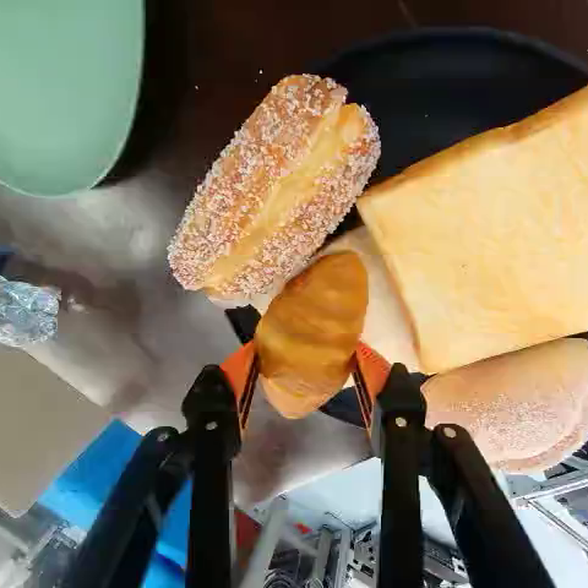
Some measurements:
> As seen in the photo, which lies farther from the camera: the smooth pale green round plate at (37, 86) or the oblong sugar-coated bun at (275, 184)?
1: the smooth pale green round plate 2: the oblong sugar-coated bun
1
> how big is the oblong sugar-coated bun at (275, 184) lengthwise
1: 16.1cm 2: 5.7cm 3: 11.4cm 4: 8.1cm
3
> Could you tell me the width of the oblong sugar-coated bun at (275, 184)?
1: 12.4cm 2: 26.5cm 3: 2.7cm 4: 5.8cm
4
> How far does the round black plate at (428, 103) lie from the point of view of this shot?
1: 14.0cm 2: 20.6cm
1
